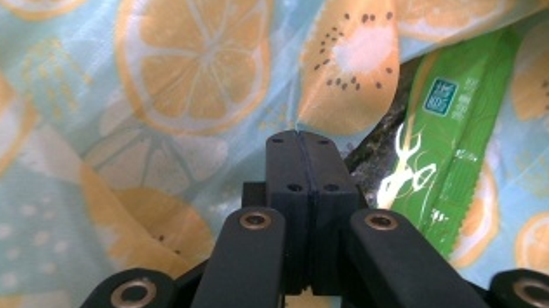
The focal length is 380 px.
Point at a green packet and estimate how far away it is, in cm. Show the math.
Location: (463, 73)
Endpoints: (406, 120), (485, 146)
Apparent size = √((485 - 406)² + (146 - 120)²) = 83 px
True size ≈ 2.7 cm
Distance from the camera = focal length · true size / apparent size = 380 · 2.7 / 83 = 12.4 cm
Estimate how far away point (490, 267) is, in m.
0.122
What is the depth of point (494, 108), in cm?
12.5
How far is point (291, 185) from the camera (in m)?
0.085
